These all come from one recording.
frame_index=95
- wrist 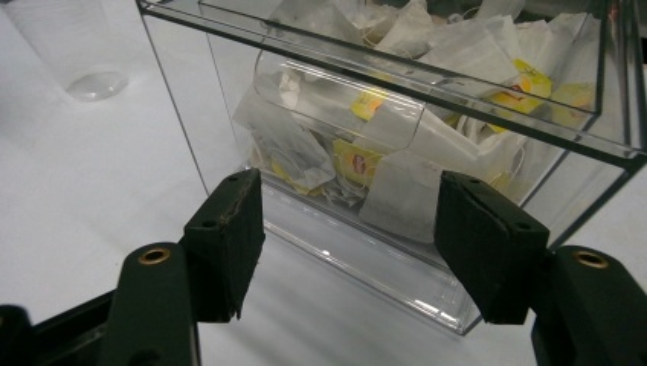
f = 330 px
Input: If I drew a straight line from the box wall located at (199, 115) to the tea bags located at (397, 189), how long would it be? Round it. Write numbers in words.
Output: Ten centimetres
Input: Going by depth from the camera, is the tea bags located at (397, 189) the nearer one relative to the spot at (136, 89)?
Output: Yes
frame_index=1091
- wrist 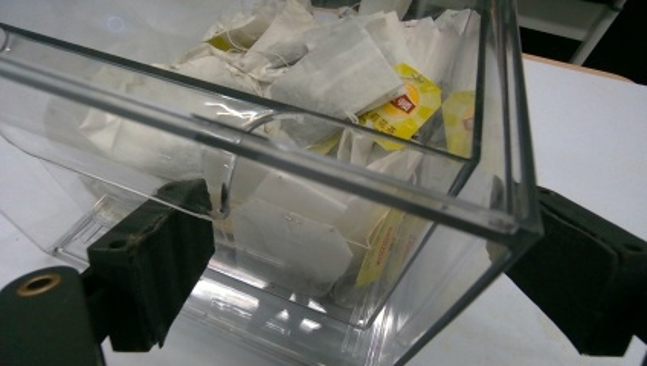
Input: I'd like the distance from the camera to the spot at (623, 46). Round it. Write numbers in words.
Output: One hundred fifty-four centimetres
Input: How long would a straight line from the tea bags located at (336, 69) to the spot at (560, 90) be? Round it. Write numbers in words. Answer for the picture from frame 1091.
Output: Twenty-six centimetres
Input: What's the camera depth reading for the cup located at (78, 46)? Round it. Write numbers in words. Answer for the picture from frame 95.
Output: Twenty-four centimetres
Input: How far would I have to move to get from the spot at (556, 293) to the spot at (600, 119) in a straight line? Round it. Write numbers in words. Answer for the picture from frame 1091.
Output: Twenty-seven centimetres
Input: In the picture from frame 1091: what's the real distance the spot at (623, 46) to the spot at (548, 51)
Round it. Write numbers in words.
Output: Twenty-nine centimetres
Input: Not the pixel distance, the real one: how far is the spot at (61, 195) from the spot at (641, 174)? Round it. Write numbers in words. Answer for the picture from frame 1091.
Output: Thirty-six centimetres
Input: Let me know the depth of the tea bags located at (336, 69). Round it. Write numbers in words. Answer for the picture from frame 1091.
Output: Thirteen centimetres
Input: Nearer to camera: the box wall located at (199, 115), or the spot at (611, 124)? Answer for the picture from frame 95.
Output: The spot at (611, 124)
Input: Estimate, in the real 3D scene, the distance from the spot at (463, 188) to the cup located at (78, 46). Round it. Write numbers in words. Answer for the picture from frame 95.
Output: Twenty-eight centimetres
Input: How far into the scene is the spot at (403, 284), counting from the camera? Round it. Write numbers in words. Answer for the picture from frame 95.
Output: Seventeen centimetres
